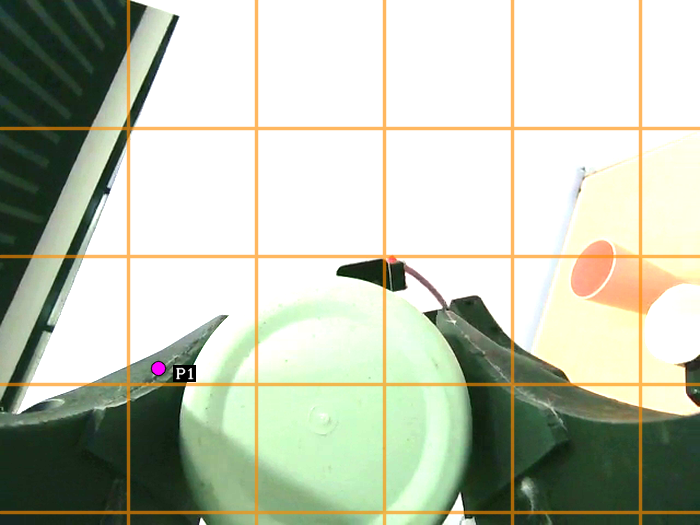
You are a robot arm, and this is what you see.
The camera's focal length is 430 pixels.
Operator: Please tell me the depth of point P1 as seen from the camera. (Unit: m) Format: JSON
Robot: {"value_m": 0.097}
